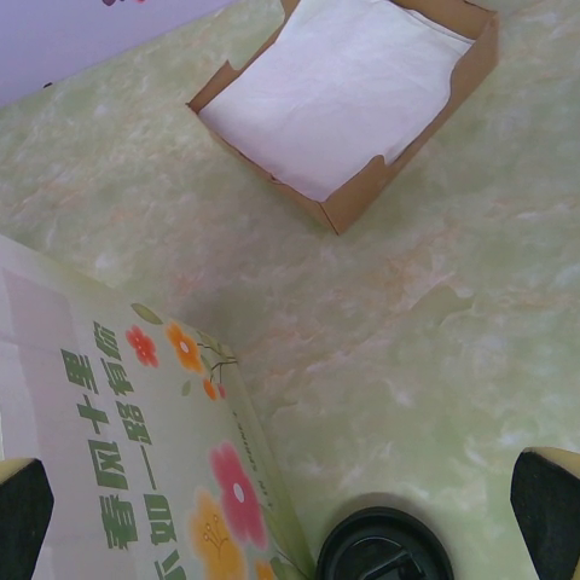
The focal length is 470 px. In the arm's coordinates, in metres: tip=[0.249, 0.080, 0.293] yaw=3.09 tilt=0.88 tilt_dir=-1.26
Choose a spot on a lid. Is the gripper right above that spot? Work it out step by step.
Lid: pixel (383, 549)
Going straight down, the gripper lands at: (439, 471)
Offset right in the picture ≈ -0.039 m
Offset up in the picture ≈ -0.047 m
Picture right, in the arm's axes = (cos(yaw), sin(yaw)) = (cos(3.09), sin(3.09)) = (-0.999, 0.052)
Picture up, in the arm's axes = (-sin(yaw), cos(yaw)) = (-0.052, -0.999)
Move = offset right × picture right + offset up × picture up = -0.039 × (-0.999, 0.052) + (-0.047) × (-0.052, -0.999) = (0.041, 0.045) m
Goal = tip + move = (0.249, 0.080) + (0.041, 0.045) = (0.290, 0.125) m
Length of the move = √(0.041² + 0.045²) = 0.061 m
Lined up (within 0.02 m)? 0.061 ≥ 0.02, so no
